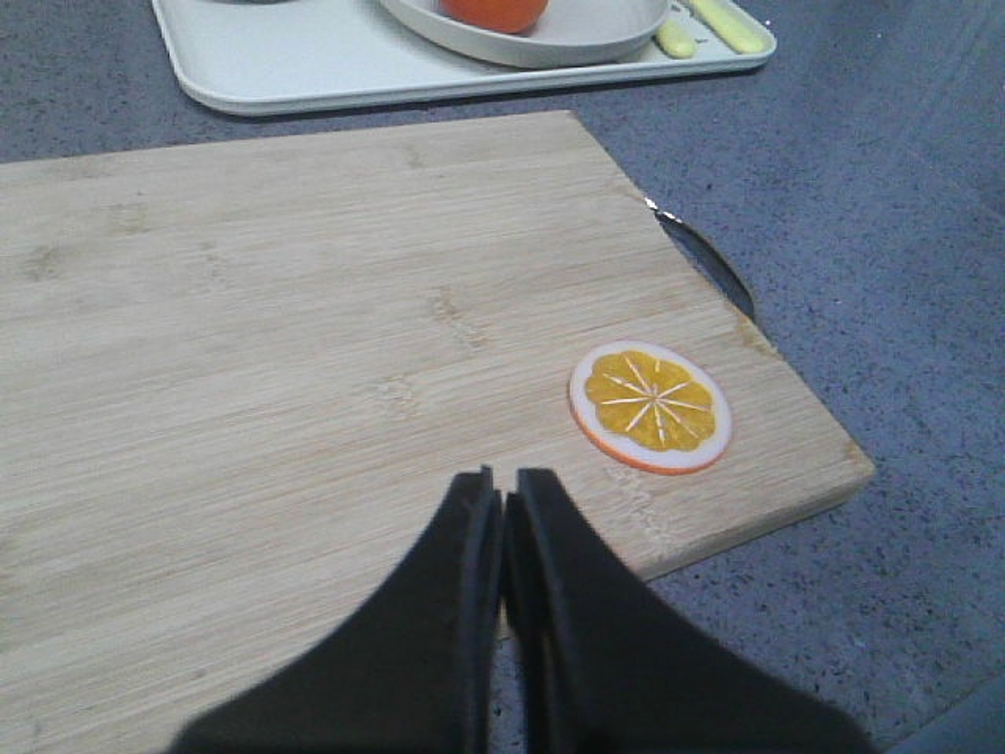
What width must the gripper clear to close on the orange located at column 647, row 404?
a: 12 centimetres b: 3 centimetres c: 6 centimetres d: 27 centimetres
c
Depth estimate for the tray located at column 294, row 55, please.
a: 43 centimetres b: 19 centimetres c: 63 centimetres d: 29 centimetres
a
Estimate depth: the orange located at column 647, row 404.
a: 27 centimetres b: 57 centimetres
a
